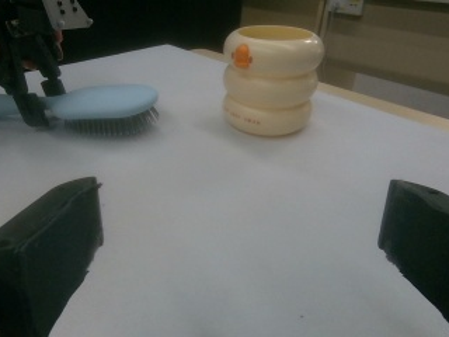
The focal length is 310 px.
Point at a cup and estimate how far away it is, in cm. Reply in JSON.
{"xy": [272, 52], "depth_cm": 28.0}
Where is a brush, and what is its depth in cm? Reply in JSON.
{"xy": [107, 110], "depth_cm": 32.0}
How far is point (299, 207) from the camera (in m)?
0.24
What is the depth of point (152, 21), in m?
0.73
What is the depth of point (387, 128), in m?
0.35
